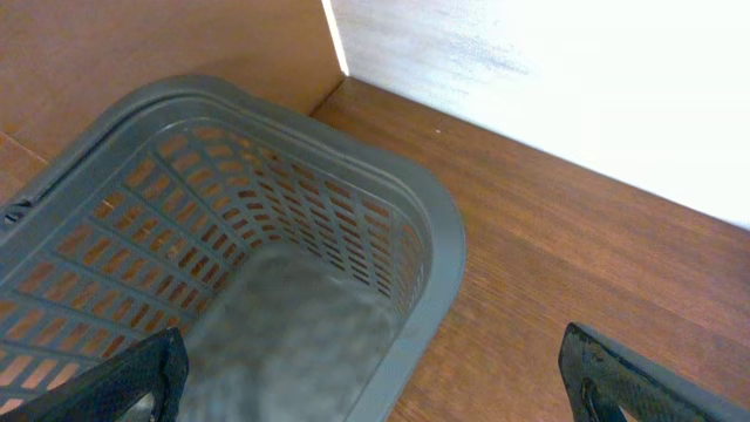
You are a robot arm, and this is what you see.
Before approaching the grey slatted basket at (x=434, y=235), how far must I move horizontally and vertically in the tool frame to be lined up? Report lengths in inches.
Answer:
right 1.3, then down 1.3
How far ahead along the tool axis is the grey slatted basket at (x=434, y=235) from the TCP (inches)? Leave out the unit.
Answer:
4.5
